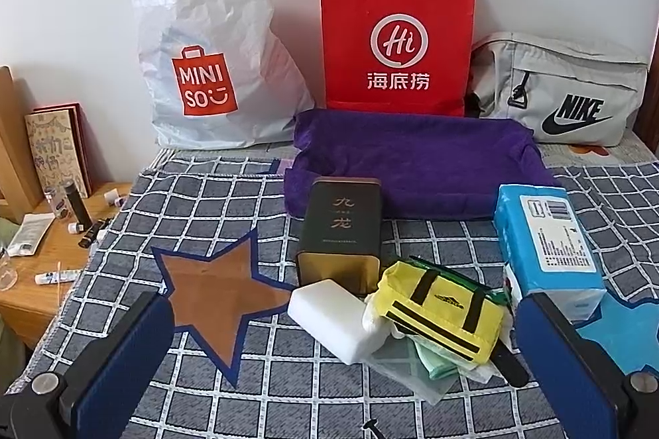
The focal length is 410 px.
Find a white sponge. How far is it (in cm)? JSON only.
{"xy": [324, 309], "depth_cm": 33.8}
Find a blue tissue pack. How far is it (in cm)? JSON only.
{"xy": [545, 249], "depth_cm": 37.0}
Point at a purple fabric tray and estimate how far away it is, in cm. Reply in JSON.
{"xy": [435, 165], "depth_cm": 58.6}
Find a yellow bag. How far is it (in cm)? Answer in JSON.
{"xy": [419, 300], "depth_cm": 30.8}
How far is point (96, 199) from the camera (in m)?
0.801
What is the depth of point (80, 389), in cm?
6.2
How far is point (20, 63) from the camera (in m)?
0.689
